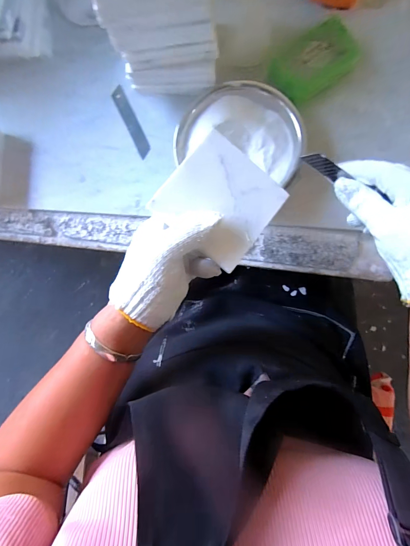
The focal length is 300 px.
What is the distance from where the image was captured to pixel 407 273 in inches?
10.47

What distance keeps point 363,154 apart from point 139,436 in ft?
1.333

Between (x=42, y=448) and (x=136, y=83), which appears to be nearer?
(x=42, y=448)

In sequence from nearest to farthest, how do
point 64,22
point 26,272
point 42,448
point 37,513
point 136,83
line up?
point 37,513 < point 42,448 < point 136,83 < point 64,22 < point 26,272

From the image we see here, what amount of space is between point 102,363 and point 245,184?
0.712ft

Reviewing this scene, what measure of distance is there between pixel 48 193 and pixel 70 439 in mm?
301

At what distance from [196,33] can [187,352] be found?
13.70 inches

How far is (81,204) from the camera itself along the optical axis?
39.7 cm

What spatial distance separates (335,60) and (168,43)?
0.665ft

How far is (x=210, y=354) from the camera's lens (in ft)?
1.183

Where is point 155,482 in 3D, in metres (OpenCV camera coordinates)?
(-0.028, 0.120, 0.169)

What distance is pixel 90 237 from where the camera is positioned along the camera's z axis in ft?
1.335

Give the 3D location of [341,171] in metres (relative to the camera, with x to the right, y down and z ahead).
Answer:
(0.135, -0.101, 0.294)

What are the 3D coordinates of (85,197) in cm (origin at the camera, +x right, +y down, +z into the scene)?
(-15.9, -10.1, 39.4)

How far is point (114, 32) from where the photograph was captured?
278mm

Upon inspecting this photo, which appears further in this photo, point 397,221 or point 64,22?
point 64,22

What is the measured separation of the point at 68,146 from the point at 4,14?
0.456ft

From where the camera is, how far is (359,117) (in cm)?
38.1

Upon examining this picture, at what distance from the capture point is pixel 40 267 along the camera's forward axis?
4.168 feet

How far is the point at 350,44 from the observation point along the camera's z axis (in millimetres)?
361

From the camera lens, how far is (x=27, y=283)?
125.9cm

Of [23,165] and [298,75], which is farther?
[23,165]

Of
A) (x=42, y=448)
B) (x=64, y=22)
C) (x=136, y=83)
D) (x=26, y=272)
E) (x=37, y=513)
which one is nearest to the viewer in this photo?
(x=37, y=513)
